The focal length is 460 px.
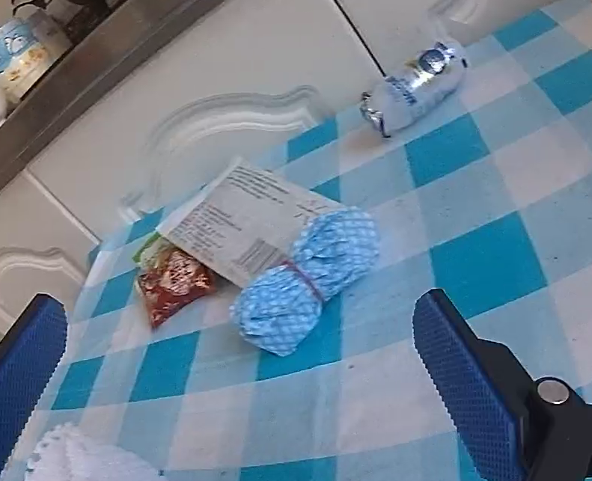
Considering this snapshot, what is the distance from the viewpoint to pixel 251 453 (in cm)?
23.0

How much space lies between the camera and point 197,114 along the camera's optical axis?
451mm

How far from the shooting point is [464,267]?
237 mm

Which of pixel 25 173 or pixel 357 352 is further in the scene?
pixel 25 173

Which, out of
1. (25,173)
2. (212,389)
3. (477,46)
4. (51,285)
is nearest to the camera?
(212,389)

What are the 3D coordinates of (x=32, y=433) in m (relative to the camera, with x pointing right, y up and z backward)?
(-0.230, -0.187, -0.345)

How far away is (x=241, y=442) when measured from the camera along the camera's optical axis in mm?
238

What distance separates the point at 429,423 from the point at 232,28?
0.362 metres

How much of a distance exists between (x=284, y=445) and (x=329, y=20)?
13.69 inches

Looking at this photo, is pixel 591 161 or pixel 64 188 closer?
pixel 591 161

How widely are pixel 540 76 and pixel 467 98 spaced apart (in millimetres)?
63

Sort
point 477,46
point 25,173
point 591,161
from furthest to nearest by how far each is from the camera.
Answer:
point 25,173
point 477,46
point 591,161

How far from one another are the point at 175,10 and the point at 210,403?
316mm

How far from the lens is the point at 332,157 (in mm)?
389

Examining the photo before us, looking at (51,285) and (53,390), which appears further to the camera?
(51,285)

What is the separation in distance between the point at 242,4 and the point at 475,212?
0.905 feet

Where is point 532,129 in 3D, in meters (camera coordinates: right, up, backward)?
(0.157, 0.066, -0.267)

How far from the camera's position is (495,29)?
38.2 centimetres

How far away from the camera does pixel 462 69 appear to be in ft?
1.079

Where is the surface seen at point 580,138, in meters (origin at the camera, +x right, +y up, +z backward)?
(0.174, 0.054, -0.236)

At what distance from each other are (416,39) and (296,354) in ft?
1.008

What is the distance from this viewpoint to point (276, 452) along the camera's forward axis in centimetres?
22.2

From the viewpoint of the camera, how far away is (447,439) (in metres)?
0.180
